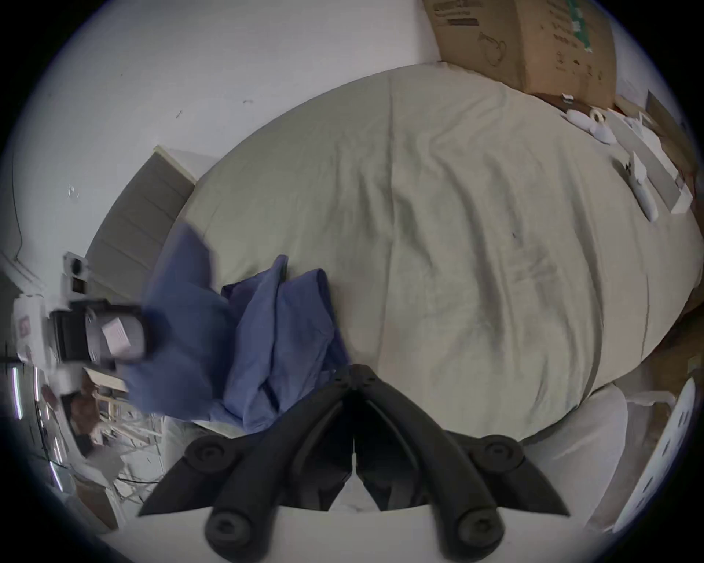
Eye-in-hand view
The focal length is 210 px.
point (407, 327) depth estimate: 17.5 cm
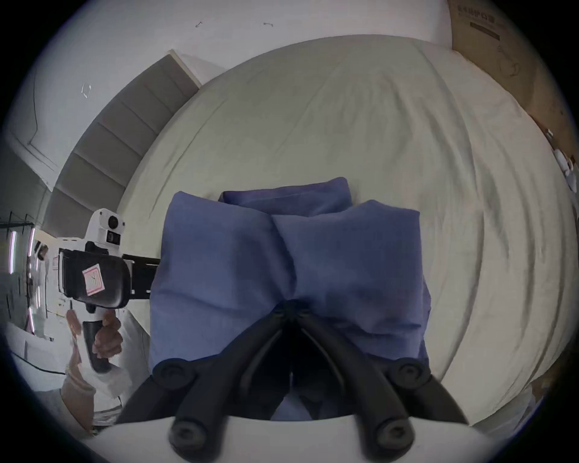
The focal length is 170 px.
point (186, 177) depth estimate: 25.1 cm
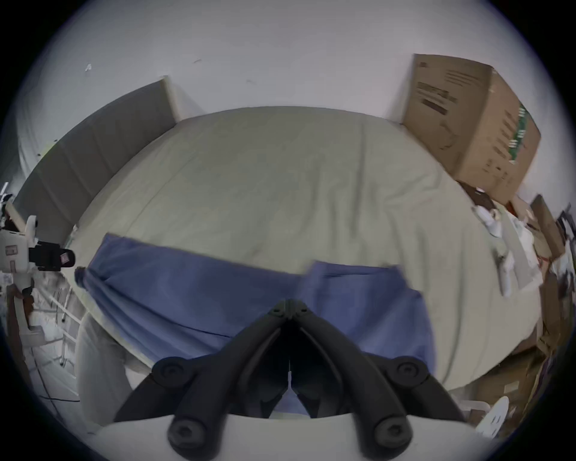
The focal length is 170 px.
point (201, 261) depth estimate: 23.7 cm
